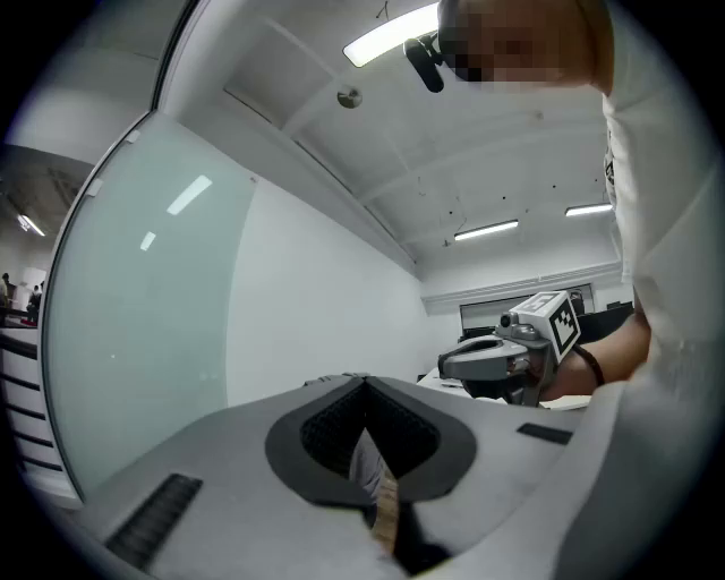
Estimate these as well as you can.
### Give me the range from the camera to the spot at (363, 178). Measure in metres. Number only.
2.66

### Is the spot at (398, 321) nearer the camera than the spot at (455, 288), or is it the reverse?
spot at (398, 321)

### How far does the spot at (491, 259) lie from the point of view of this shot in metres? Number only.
3.81

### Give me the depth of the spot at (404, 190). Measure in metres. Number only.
2.83

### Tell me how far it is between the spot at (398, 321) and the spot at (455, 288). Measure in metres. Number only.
2.29

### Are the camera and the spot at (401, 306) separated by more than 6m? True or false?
False

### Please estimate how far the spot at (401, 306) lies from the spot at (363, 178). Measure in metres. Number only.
2.47

